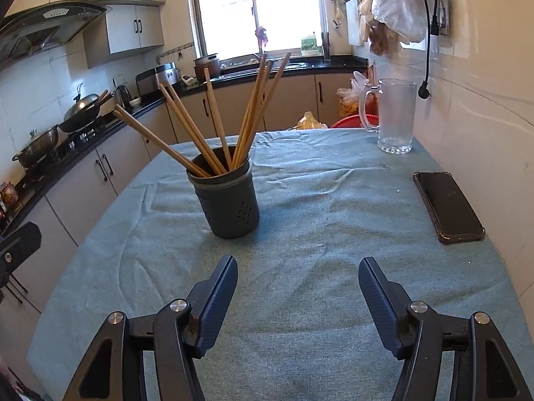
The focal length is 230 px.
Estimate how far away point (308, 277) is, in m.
0.245
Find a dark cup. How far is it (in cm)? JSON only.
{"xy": [227, 198], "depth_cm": 26.1}
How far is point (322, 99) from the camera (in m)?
1.385
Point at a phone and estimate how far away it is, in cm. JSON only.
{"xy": [455, 220], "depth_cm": 27.2}
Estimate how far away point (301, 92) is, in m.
1.366
